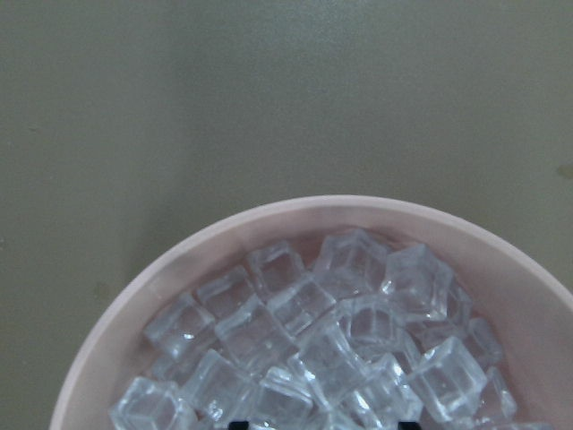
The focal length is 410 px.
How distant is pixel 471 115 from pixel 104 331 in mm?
214

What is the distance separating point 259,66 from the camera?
0.240 m

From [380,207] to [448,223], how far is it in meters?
0.025

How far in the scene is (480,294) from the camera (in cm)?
17.3

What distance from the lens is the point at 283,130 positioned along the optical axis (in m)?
0.238

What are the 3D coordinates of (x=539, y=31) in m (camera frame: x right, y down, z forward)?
(0.144, -0.104, 0.235)

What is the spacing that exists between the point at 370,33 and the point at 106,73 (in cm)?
15.5

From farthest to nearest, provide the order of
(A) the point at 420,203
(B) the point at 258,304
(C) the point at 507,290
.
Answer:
1. (A) the point at 420,203
2. (B) the point at 258,304
3. (C) the point at 507,290

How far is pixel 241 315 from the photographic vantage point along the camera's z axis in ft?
0.582

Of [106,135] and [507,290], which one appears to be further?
[106,135]

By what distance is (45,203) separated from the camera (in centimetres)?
24.2

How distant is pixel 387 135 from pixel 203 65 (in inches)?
4.47

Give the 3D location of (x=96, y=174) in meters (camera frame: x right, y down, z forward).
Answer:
(-0.112, -0.023, 0.241)

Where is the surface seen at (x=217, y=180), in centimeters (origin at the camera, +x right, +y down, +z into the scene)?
(-4.1, -1.9, 23.9)

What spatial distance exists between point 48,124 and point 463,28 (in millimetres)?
247

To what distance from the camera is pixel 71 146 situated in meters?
0.242

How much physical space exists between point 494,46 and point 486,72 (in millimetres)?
16

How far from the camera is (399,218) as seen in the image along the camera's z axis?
0.150 metres

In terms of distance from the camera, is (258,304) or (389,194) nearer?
(258,304)

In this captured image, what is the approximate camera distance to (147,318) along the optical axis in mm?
165

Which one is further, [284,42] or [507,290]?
[284,42]

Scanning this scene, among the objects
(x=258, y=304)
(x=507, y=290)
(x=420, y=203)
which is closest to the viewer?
(x=507, y=290)

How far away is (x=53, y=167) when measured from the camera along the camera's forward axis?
242mm
